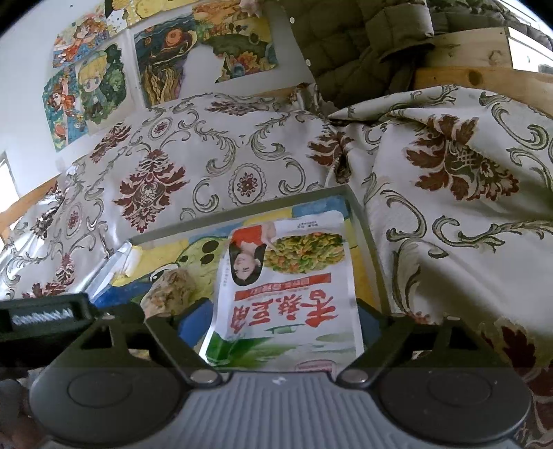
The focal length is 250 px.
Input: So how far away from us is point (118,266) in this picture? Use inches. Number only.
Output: 13.2
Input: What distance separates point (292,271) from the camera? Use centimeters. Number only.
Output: 15.4
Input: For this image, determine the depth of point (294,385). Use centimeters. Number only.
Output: 5.3
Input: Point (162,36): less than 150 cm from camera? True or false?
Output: True.
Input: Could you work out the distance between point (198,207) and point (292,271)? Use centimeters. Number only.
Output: 29.6
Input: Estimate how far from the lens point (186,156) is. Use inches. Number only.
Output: 18.2
